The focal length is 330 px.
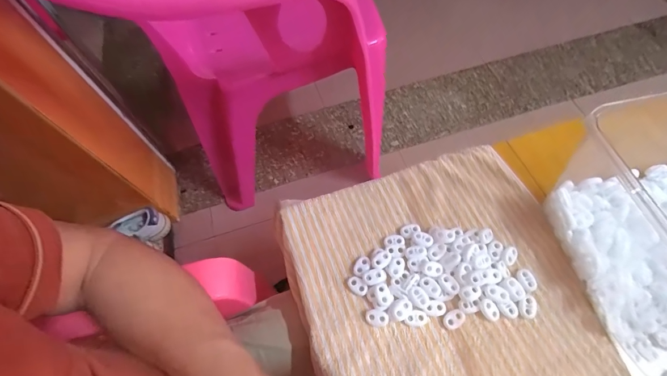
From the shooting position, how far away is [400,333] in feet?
1.05

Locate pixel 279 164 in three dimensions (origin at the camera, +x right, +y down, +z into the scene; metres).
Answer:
(-0.172, -0.075, 1.037)

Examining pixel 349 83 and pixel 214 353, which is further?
pixel 349 83

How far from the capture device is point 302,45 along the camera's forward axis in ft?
1.76

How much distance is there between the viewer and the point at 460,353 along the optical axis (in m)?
0.31

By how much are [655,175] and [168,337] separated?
50.2 cm

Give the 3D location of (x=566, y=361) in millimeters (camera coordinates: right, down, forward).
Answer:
(216, 160, 301)

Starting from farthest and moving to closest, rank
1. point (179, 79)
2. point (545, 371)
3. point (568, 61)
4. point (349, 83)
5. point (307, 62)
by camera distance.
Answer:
point (568, 61) → point (349, 83) → point (179, 79) → point (307, 62) → point (545, 371)

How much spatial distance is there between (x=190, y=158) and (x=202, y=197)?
0.16 m

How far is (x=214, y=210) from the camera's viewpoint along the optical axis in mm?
969

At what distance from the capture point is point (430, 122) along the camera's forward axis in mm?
1115

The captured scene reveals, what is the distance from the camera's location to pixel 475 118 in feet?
3.64

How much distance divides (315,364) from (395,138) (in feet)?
2.92

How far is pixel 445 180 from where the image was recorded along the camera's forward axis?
0.40 metres

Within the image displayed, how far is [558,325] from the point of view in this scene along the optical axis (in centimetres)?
31.4

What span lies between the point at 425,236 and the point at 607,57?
1.35 m

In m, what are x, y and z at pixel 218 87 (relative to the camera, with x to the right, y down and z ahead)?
(-0.241, -0.209, 0.679)

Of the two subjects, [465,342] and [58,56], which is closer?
[465,342]

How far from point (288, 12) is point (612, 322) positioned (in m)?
0.50

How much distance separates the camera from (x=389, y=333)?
1.051ft

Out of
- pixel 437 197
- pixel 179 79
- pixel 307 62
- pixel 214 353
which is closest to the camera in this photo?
pixel 214 353

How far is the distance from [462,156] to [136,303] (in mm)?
384

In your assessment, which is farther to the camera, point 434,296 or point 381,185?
point 381,185
